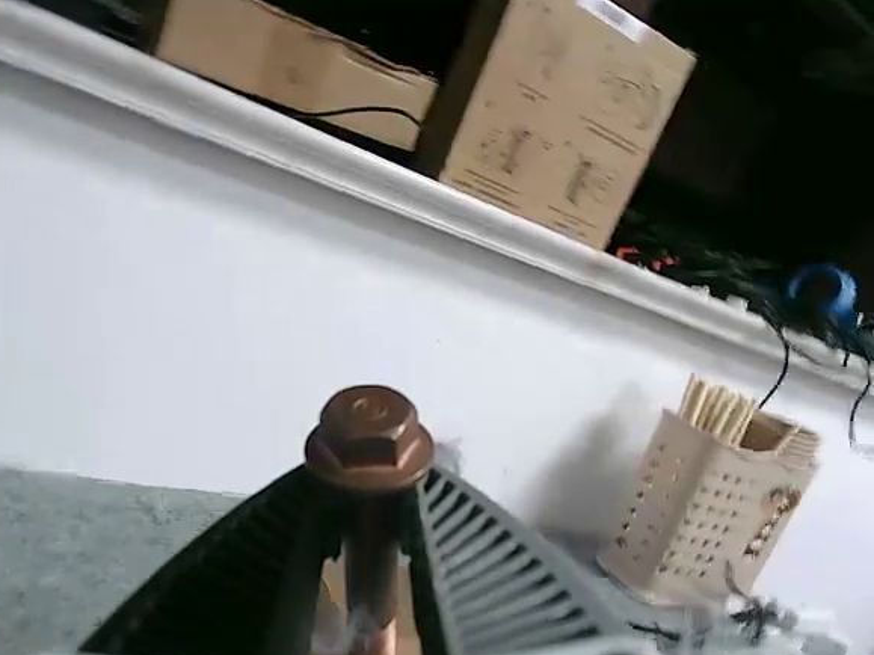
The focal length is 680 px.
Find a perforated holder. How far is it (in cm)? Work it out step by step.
Location: (708, 506)
Endpoints: (639, 475), (776, 539)
Size in the image = sqrt((776 - 639)^2 + (539 - 475)^2) = 151 px
Actual size: about 13.8 cm
Depth = focal length * actual size / size in the image = 680 * 13.8 / 151 = 62.1 cm
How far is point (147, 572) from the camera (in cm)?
38.8
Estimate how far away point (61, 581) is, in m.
0.356
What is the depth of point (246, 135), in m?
0.424
